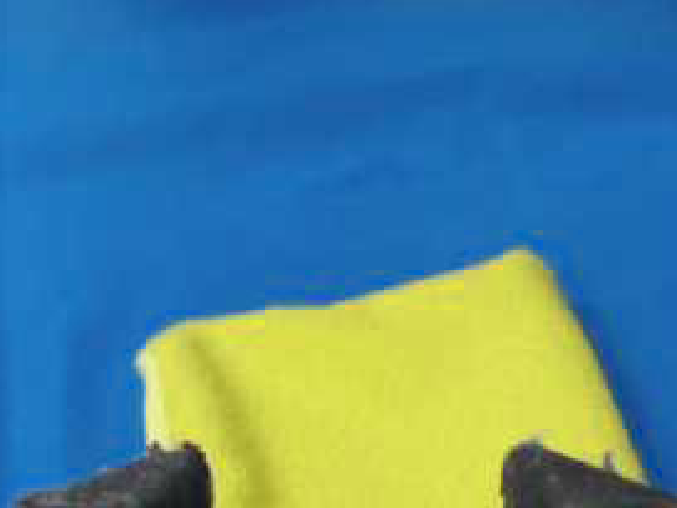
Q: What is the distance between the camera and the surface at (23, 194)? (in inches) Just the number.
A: 24.3
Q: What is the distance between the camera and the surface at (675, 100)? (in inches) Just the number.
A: 24.3
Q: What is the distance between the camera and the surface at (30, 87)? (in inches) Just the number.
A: 26.6
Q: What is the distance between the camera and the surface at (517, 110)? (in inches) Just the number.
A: 24.6
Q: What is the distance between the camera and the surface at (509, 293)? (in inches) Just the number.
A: 20.4
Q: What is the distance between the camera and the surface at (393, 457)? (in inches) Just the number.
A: 18.4
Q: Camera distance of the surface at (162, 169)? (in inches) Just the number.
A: 24.4
